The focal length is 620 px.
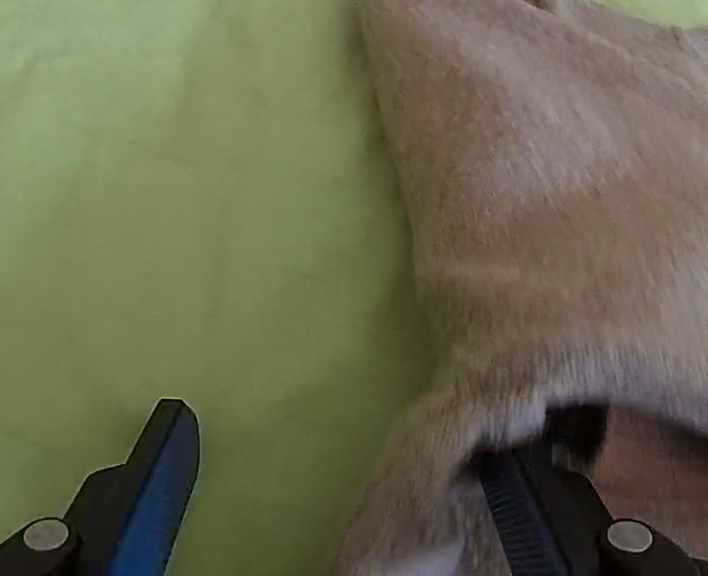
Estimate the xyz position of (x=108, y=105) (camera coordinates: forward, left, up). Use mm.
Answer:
(156, 67, 49)

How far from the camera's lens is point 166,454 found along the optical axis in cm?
9.9

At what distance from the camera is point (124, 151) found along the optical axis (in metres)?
0.15

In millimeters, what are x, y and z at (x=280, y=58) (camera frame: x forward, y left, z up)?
(181, 22, 70)

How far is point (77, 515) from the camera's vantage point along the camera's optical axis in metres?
0.08

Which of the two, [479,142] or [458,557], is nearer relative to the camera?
[458,557]

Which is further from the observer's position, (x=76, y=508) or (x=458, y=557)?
(x=458, y=557)

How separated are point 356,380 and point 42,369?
66mm

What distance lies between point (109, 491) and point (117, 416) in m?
0.03

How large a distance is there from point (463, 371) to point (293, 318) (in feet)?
0.14

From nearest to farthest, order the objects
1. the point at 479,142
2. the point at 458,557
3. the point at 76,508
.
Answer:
1. the point at 76,508
2. the point at 458,557
3. the point at 479,142

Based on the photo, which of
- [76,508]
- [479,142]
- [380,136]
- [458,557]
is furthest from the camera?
[380,136]

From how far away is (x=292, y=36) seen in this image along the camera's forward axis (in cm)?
18.8

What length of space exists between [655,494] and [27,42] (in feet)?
0.67

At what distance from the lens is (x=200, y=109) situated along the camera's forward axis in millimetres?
163

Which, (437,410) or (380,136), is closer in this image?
(437,410)

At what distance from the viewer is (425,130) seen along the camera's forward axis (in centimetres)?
15.5

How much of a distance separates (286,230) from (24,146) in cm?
7.3

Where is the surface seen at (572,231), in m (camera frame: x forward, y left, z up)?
(0.133, -0.048, 0.012)

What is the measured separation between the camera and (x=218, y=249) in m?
0.14

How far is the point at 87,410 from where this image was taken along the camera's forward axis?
11.6 cm

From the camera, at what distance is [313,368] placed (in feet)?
0.44
